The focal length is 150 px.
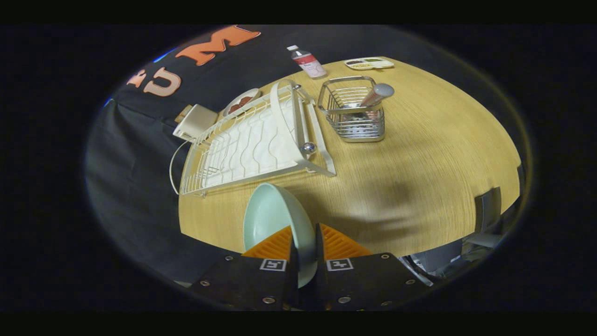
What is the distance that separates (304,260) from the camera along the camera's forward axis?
0.319 ft

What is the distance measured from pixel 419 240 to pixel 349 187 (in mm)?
137

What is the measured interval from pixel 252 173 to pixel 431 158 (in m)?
0.334

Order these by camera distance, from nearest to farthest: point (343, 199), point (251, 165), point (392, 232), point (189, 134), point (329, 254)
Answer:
point (329, 254), point (392, 232), point (343, 199), point (251, 165), point (189, 134)

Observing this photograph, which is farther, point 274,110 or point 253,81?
point 253,81

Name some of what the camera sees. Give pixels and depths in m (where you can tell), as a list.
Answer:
- metal wire basket (357, 109)
- small shiny ball (308, 148): 0.171 m
- plate (273, 215)
- spoon (379, 94)
- bowl (240, 102): 0.515 m
- black cloth booth wall (139, 186)

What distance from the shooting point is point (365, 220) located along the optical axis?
183 millimetres

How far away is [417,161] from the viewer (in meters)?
0.170

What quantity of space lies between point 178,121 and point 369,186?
75.6 cm

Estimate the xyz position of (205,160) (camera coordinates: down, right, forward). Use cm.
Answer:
(-3.5, -33.5, 48.2)

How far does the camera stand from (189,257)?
0.682m

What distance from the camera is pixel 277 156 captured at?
11.87 inches

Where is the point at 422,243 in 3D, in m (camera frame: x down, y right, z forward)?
(0.110, 0.160, 0.124)

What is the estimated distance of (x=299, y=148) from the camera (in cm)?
15.4

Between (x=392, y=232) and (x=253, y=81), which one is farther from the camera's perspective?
(x=253, y=81)

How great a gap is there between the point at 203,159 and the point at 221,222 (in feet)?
0.974

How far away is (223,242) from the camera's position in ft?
0.990

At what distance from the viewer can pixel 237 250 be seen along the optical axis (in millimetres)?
270
